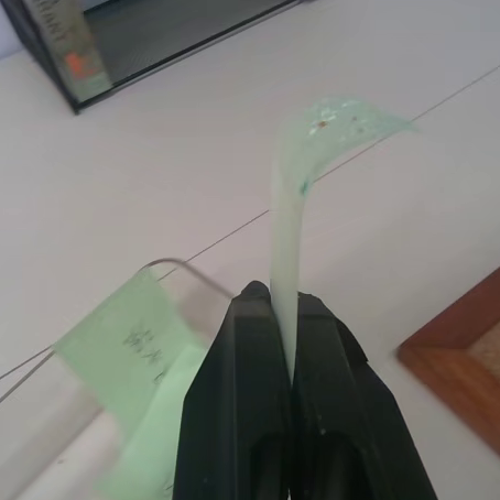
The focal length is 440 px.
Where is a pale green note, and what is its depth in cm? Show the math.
Location: (121, 349)
Edge pixels: (92, 389), (181, 318)
Apparent size = √((181 − 92)² + (389 − 318)²) = 114 px
Physical size ≈ 4.9 cm
Distance = focal length × physical size ÷ apparent size = 440 × 4.9 ÷ 114 = 18.9 cm
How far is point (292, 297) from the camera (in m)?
0.080
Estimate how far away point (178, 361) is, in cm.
20.5
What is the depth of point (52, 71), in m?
0.361
